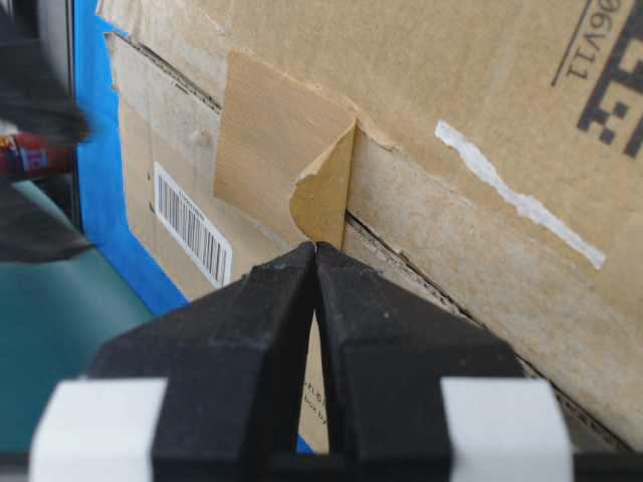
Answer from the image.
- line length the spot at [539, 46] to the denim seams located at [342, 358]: Not found
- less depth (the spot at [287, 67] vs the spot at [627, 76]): The spot at [627, 76]
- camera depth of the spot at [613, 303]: 9.2 cm
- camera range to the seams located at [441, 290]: 11.9 cm
